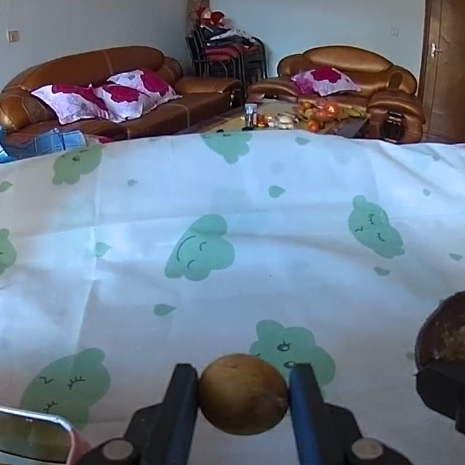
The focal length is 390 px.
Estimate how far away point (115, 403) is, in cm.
17.6
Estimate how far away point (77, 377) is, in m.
0.186
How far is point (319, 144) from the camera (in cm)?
33.0
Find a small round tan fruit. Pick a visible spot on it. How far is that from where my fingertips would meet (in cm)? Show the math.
Where the fingertips would meet: pixel (242, 378), depth ≈ 13.1 cm
Small round tan fruit: pixel (241, 394), depth ≈ 10.8 cm
Forward = object depth − fingertip depth = 10.8 − 13.1 = -2.3 cm
Right of the fingertips ≈ 0.0 cm
Down from the fingertips ≈ -0.1 cm
Distance = √(forward² + right² + down²) = √((-2.3)² + 0.0² + (-0.1)²) = 2.3 cm
